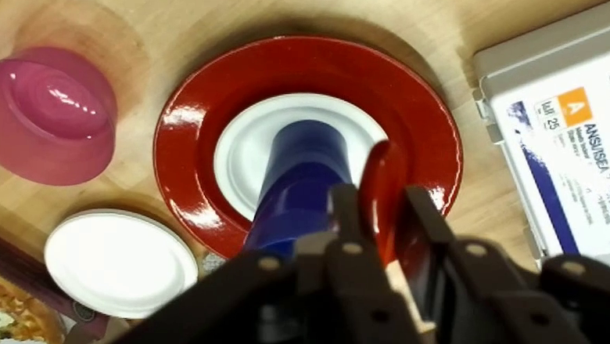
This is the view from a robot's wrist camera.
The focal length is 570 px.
depth to the point at [181, 245] = 0.547 metres
depth to the point at [434, 99] = 0.432 metres
depth to the point at [188, 219] = 0.519 metres
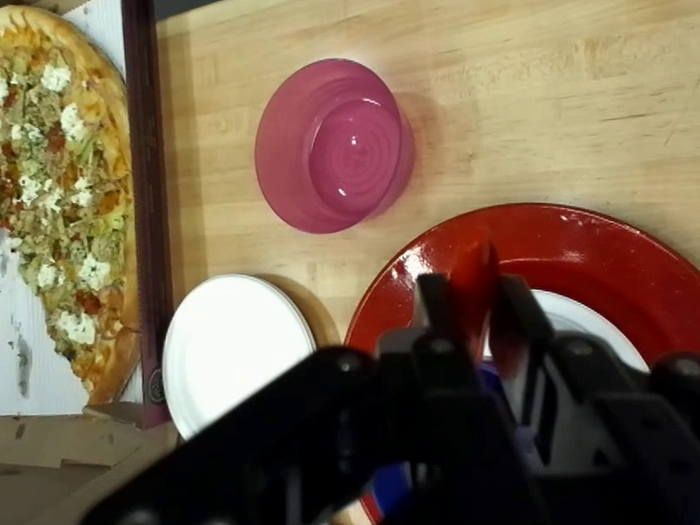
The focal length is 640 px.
depth to the point at [652, 201] = 0.366 metres
depth to the point at [19, 89] = 0.651 metres
depth to the point at [644, 104] = 0.367 metres
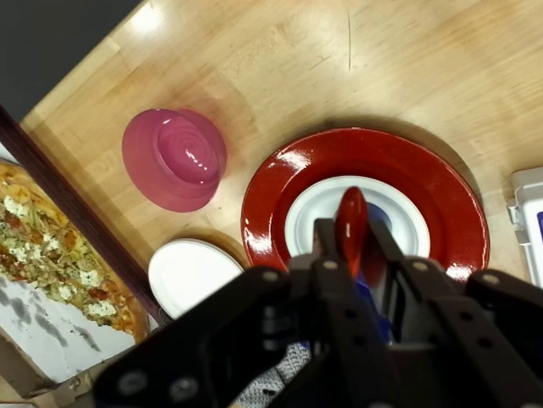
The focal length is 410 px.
depth to the point at [320, 71] = 0.395 metres
depth to the point at [50, 330] = 0.742 metres
depth to the point at [326, 265] = 0.127 metres
